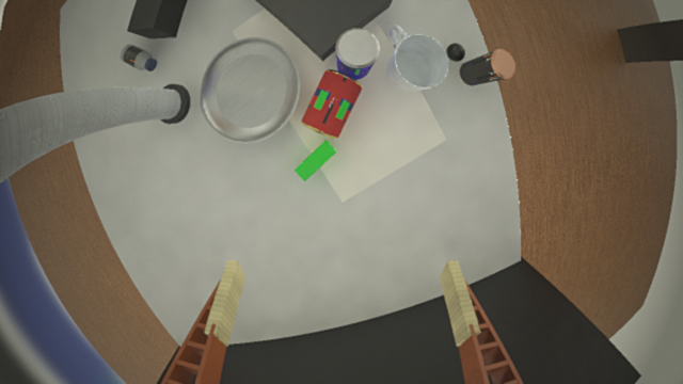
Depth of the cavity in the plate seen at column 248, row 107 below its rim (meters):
0.021
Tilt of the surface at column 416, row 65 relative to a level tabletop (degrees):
0
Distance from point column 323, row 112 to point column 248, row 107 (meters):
0.171
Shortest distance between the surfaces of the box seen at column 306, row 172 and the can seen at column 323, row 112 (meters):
0.010
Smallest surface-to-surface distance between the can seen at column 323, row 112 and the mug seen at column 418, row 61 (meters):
0.058
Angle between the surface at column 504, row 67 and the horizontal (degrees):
1
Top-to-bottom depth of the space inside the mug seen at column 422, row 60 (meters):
0.092
